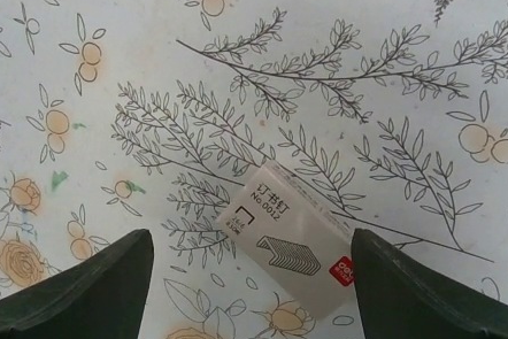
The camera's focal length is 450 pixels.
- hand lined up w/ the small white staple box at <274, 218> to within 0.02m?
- Yes
